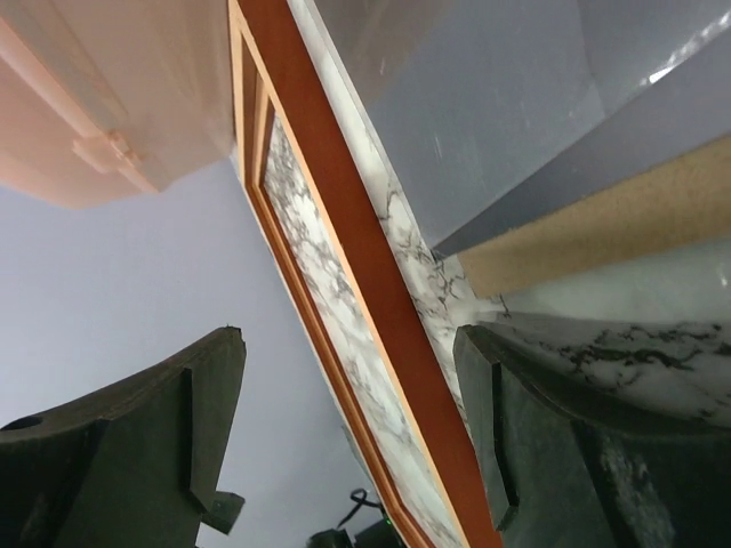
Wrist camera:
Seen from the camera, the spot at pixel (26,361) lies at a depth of 72.4 cm.
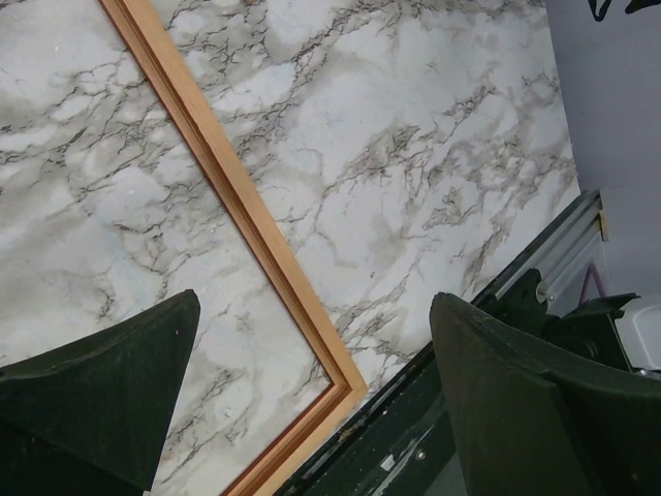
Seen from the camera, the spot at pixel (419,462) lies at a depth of 43.0 cm.
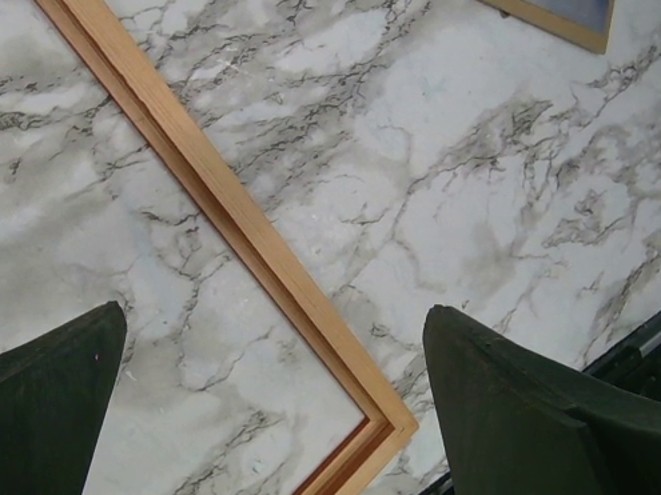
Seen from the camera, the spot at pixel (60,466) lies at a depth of 10.5 cm.
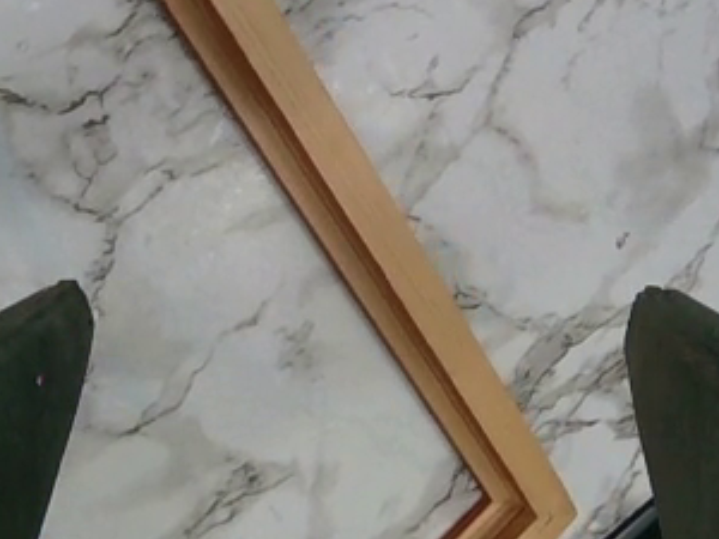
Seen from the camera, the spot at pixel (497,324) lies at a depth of 32.0 cm.
